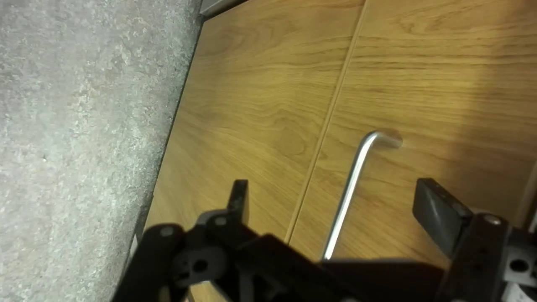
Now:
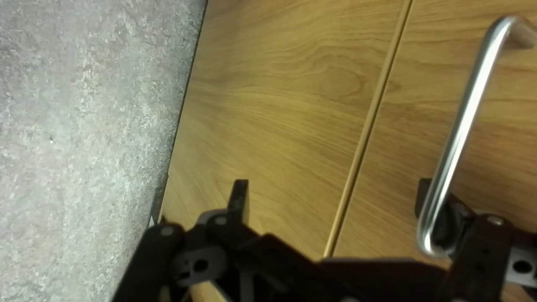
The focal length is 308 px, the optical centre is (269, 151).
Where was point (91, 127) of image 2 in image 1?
[83, 147]
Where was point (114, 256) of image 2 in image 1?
[96, 271]
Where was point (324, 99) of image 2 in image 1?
[280, 153]
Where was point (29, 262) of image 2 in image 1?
[13, 275]
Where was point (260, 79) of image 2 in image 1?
[235, 124]
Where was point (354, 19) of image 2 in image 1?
[303, 94]
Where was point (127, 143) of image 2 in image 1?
[116, 163]
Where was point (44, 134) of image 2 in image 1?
[38, 152]
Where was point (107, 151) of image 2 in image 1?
[97, 170]
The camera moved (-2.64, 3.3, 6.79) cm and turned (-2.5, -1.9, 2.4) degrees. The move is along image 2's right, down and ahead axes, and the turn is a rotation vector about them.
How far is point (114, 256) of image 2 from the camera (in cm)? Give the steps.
In image 1: (96, 271)
Lens distortion: small
Corrected for the turn = (96, 271) rotated by (2.5, 1.9, -2.4) degrees = (117, 260)
Shift in y = 260 - 256 = 4 px, too small to triangulate
Depth by eye ≈ 86.1 cm
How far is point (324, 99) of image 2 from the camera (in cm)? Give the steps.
In image 1: (280, 153)
Lens distortion: small
Corrected for the turn = (280, 153) rotated by (2.5, 1.9, -2.4) degrees = (290, 139)
Shift in y = 139 - 99 = 40 px
Pixels from centre = 139 - 151 = -12 px
Depth = (focal length * move down - pixels from centre * move ahead) / shift = (308 * 3.3 - (-12) * 6.79) / 40 = (1016.4 - (-81.48)) / 40 = 1097.88 / 40 = 27.4 cm
